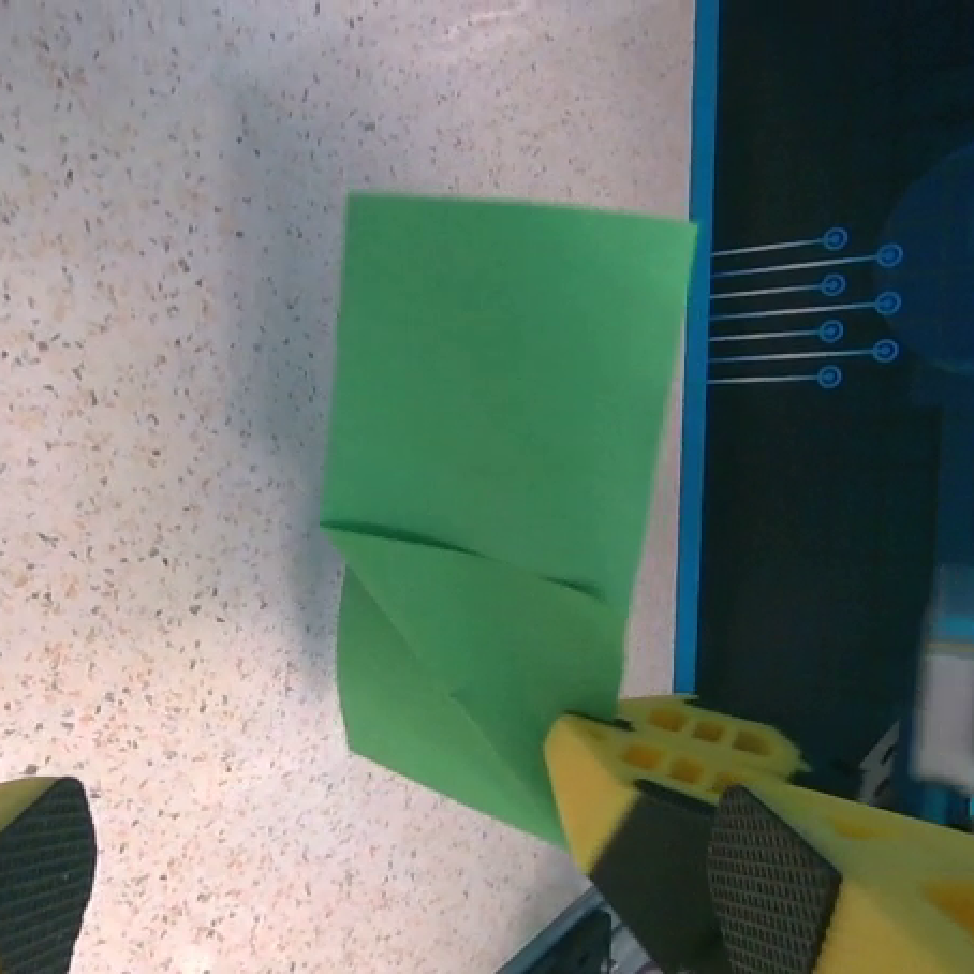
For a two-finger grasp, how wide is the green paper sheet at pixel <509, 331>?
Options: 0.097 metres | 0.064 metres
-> 0.097 metres
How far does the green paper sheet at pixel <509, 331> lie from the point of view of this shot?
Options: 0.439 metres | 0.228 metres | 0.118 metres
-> 0.228 metres
